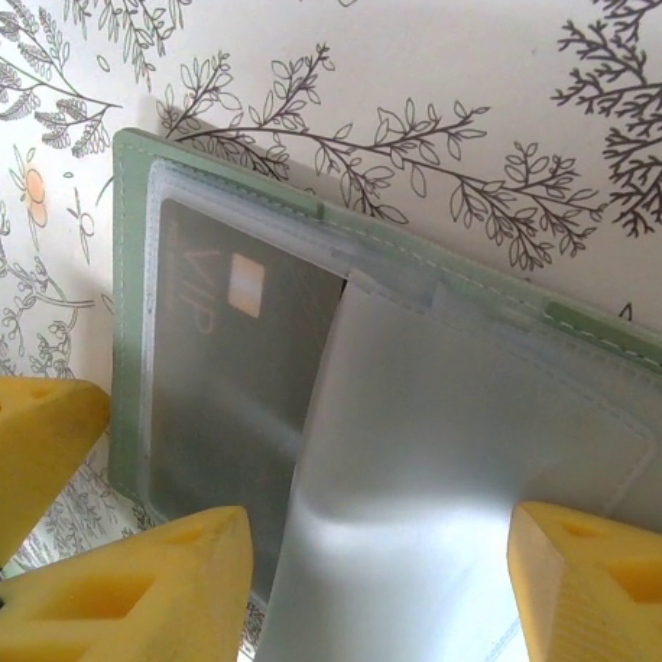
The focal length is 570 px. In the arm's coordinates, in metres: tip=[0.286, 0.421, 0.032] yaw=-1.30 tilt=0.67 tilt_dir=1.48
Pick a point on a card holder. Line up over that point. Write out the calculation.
Card holder: at (347, 380)
Going straight down, the gripper lands at: (406, 510)
Offset right in the image ≈ -0.010 m
Offset up in the image ≈ 0.024 m
Image right, in the arm's axes = (cos(yaw), sin(yaw)) = (cos(-1.30), sin(-1.30)) = (0.267, -0.964)
Image up, in the arm's axes = (-sin(yaw), cos(yaw)) = (0.964, 0.267)
Move = offset right × image right + offset up × image up = -0.010 × (0.267, -0.964) + 0.024 × (0.964, 0.267) = (0.020, 0.016) m
Goal = tip + move = (0.286, 0.421) + (0.020, 0.016) = (0.306, 0.437) m
Length of the move = √(0.020² + 0.016²) = 0.026 m
Lined up before moving (within 0.02 m)? 0.026 ≥ 0.02, so no
